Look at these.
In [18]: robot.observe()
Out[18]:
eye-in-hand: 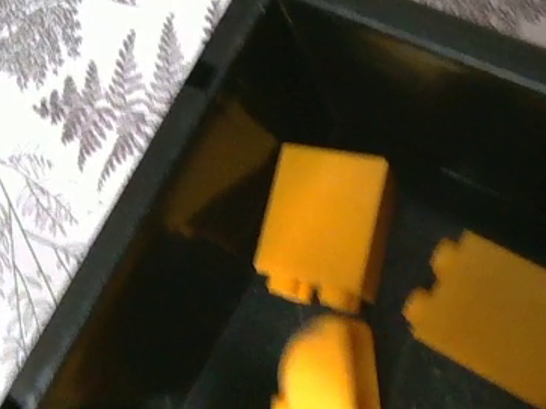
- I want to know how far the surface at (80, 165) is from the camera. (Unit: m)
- It's roughly 0.24 meters from the lens.
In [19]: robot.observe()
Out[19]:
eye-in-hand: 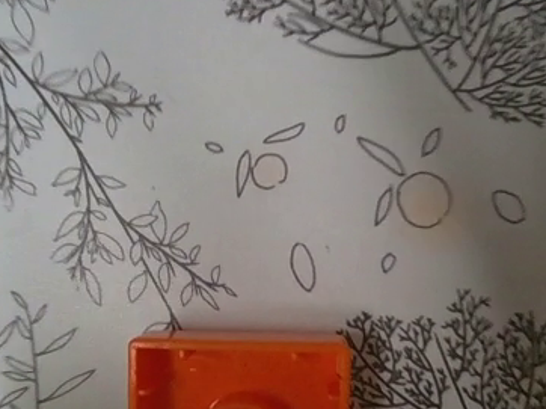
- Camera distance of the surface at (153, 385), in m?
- The depth is 0.09 meters.
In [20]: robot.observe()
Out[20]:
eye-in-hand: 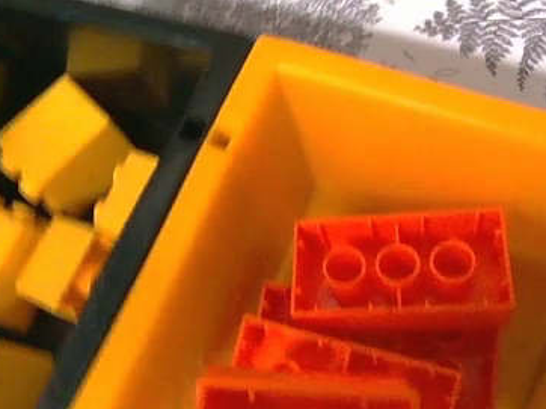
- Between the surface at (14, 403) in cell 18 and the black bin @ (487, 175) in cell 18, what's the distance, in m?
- 0.14 meters
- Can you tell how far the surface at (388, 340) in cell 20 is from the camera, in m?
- Its depth is about 0.17 meters.
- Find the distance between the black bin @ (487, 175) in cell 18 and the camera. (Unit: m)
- That's 0.17 meters.
